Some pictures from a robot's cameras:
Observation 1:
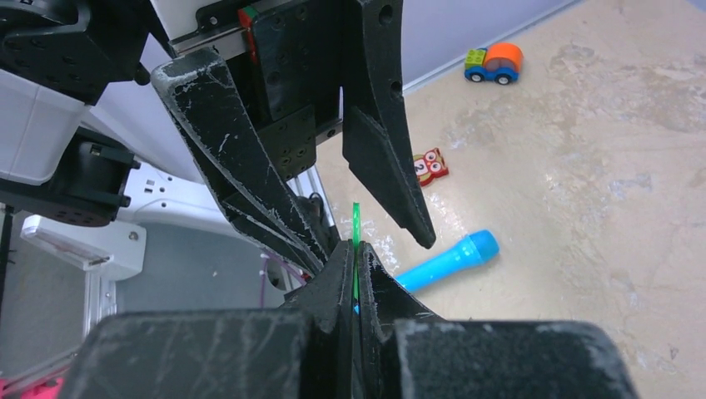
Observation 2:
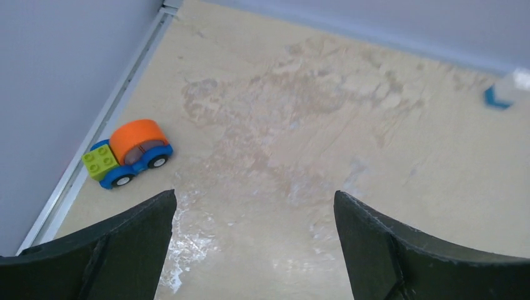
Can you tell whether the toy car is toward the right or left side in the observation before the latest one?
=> Right
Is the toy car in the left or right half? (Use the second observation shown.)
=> Left
